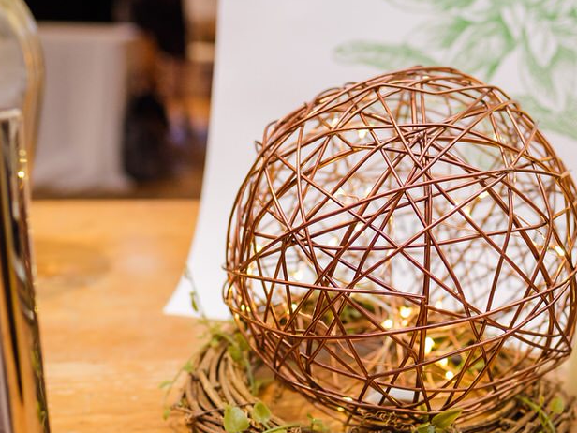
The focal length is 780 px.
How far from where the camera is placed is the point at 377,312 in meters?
0.70

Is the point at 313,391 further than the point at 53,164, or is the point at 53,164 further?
the point at 53,164

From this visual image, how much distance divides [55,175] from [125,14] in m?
2.05

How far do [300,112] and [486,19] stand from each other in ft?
1.39

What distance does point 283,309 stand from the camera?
61 cm

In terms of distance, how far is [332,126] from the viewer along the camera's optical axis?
1.59 ft

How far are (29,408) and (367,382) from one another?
192mm

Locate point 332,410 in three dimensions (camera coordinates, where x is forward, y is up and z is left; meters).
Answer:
(0.59, -0.15, -0.03)

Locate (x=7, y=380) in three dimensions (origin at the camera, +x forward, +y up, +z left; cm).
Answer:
(37, -8, 13)

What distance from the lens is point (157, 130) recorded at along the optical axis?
3.41 m

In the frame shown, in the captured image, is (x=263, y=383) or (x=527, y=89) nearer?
(x=263, y=383)

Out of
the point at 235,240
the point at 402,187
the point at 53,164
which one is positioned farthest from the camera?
the point at 53,164

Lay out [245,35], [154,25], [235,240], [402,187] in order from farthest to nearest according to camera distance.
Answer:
[154,25] > [245,35] > [235,240] > [402,187]

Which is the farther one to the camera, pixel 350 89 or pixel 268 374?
pixel 268 374

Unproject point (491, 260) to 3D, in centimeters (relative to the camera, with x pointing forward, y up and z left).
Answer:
(79, -4, -21)

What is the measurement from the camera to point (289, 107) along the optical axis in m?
0.93

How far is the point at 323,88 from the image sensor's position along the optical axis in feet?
3.05

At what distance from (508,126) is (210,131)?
0.47 m

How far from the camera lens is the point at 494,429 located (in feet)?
1.70

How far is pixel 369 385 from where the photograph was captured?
0.47m

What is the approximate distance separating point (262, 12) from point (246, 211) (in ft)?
1.62

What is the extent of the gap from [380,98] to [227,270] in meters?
0.15

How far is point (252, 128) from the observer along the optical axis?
947 mm
